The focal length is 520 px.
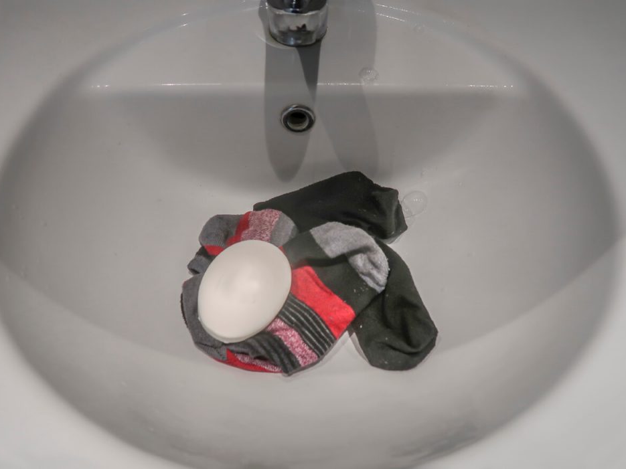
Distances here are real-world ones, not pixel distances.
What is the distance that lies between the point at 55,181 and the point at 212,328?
21cm

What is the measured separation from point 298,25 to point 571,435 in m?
0.43

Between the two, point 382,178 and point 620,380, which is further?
point 382,178

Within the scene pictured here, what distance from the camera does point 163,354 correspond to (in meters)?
0.49

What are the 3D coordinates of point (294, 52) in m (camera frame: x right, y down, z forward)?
(-0.02, -0.19, 0.55)

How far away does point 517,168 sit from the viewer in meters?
0.55

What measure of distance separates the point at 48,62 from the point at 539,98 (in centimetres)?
49

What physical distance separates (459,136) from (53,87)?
0.43 metres

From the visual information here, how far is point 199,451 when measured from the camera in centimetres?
38

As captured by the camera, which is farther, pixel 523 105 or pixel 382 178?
pixel 382 178

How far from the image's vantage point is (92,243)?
0.51 meters

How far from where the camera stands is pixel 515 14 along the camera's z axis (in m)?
0.56

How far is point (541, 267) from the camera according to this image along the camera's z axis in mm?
492

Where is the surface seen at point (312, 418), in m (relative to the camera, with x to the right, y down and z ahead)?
(0.00, 0.16, 0.45)

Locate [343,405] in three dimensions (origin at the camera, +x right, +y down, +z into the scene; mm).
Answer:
(27, 153, 462)

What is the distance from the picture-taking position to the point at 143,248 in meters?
0.56

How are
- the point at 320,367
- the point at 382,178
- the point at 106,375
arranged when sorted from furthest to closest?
the point at 382,178 > the point at 320,367 > the point at 106,375

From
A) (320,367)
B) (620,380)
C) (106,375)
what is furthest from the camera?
(320,367)

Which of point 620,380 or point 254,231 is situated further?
point 254,231

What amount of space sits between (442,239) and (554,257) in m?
0.13

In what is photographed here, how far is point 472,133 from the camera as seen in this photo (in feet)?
1.91

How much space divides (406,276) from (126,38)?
1.27ft

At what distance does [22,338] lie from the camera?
387 millimetres
